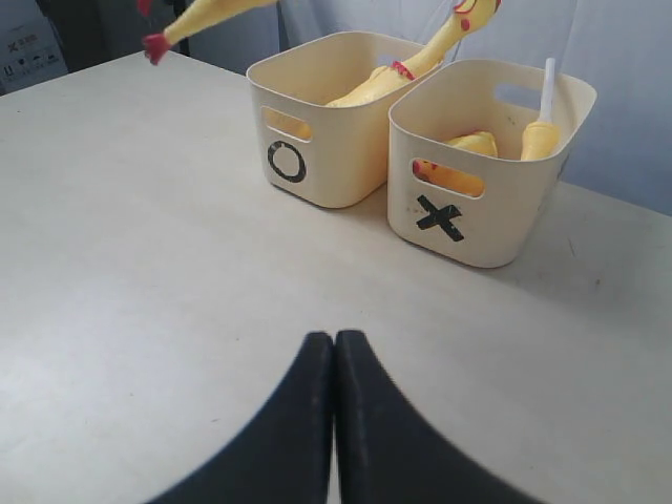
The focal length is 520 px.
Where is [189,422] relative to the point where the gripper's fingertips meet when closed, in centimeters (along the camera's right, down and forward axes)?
(-11.7, 12.5, 30.3)

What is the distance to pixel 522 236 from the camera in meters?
0.552

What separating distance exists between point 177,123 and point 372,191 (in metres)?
0.374

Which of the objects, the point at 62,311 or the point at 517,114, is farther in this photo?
the point at 517,114

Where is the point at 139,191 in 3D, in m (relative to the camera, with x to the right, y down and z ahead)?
(-0.260, -0.050, 0.692)

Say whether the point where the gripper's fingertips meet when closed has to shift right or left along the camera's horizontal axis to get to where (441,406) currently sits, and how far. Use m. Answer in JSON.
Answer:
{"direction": "right", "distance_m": 0.090}

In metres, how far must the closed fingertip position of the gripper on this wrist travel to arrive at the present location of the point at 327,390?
0.029

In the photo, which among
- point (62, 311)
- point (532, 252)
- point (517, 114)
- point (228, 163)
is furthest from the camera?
point (228, 163)

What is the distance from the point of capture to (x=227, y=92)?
0.951 metres

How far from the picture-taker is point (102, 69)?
1.033 m

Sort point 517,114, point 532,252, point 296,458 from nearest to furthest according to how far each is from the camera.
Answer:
point 296,458, point 532,252, point 517,114

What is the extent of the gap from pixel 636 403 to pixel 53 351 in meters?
0.517

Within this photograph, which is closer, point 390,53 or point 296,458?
point 296,458

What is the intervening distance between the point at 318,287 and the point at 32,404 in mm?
275

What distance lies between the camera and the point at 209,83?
0.982m

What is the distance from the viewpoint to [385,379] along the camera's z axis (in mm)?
90

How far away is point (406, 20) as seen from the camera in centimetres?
95.1

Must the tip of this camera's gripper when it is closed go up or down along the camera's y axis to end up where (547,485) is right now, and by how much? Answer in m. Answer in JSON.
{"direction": "down", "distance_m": 0.157}

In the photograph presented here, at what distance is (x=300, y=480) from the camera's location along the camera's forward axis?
63mm

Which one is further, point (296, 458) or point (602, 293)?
point (602, 293)

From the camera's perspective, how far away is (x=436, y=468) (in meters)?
0.065

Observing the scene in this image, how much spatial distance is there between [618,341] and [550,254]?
0.420ft

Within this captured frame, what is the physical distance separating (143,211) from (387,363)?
1.225 ft

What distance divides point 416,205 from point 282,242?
0.162 metres

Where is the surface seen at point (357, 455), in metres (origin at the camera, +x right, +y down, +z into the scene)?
(0.003, 0.031, 0.072)

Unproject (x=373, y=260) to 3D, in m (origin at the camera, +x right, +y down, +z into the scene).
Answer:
(0.044, 0.036, 0.583)

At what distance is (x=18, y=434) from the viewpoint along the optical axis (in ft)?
1.364
